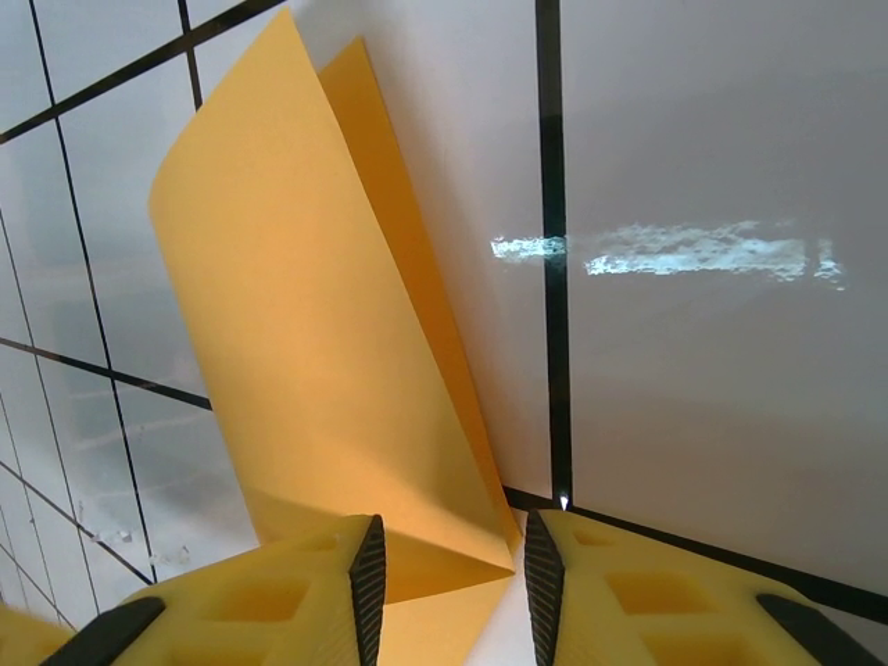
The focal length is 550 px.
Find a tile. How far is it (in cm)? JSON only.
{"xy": [35, 197], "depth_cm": 23.1}
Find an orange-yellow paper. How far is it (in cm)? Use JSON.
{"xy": [307, 280], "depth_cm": 11.5}
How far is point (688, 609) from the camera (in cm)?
6.8
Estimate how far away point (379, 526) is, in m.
0.094
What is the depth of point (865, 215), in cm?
6.1
